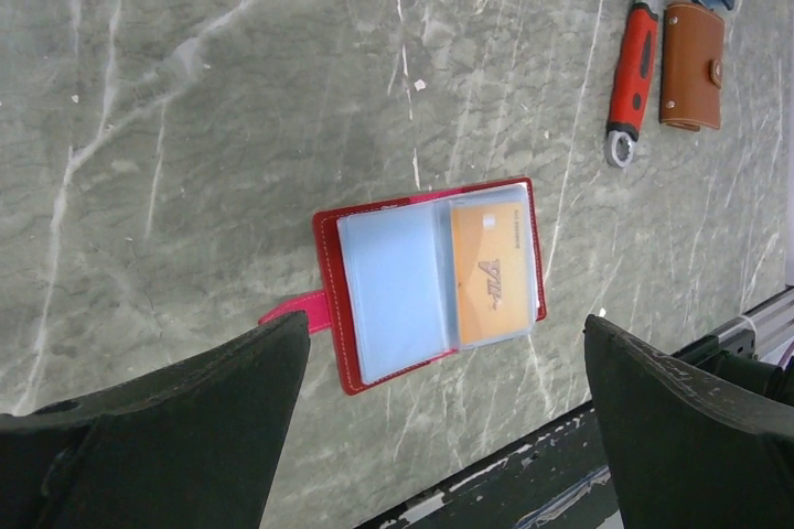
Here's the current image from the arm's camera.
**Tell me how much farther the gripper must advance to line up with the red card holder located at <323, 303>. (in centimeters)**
6.5 cm

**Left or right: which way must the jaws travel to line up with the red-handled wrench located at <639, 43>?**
right

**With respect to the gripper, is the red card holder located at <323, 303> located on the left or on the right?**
left

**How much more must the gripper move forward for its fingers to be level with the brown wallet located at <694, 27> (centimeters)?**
35.8 cm

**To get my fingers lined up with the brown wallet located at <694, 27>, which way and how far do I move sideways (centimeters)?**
right by 21.0 cm

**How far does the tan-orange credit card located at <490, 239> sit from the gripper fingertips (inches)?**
6.2 in

